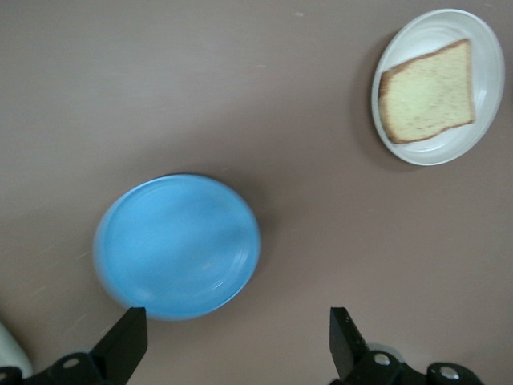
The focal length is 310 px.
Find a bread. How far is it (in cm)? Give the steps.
Location: (426, 99)
Edges: (417, 57), (443, 131)
Size in the image = sqrt((443 - 417)**2 + (131 - 57)**2) = 78 px
True size ~ 10.9 cm
Distance from the camera = focal length * true size / size in the image = 310 * 10.9 / 78 = 43.3 cm
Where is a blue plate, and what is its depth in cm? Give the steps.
Location: (177, 242)
Edges: (103, 284), (250, 210)
Size in the image = sqrt((250 - 103)**2 + (284 - 210)**2) = 165 px
True size ~ 22.0 cm
Distance from the camera = focal length * true size / size in the image = 310 * 22.0 / 165 = 41.3 cm
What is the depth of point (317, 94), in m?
0.406
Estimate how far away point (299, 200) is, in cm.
44.1
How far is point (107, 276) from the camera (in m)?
0.386
